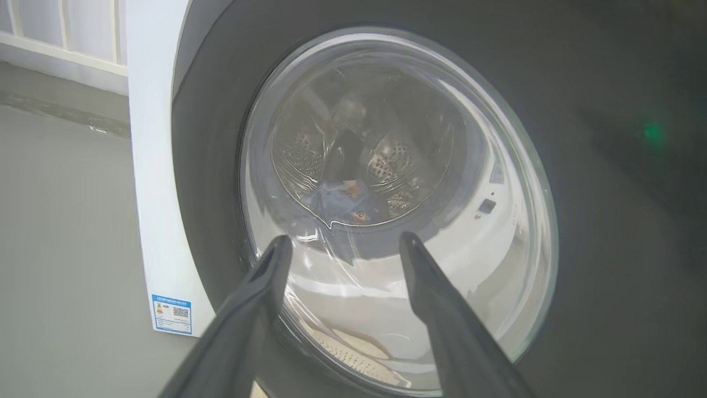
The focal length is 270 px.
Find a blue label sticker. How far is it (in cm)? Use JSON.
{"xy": [172, 314], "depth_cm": 48.6}
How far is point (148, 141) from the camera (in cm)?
32.5
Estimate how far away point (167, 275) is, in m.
0.439
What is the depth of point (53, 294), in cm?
51.2
